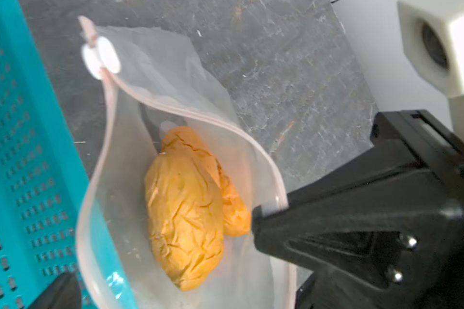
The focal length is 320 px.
Under 0.2 metres from my fingertips to the orange-brown oval potato at (181, 189)? -> yes
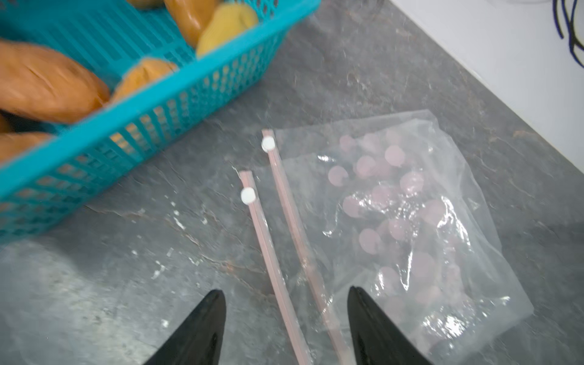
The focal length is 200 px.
Under 0.071 metres from my fingertips to the strip at (268, 252)? -> no
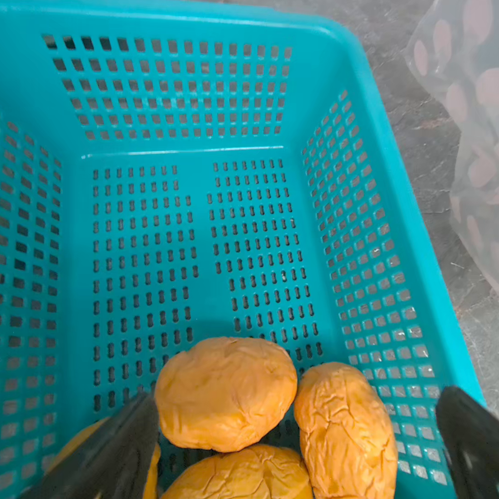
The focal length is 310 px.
Under 0.44 metres from my fingertips to the teal basket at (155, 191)? -> yes
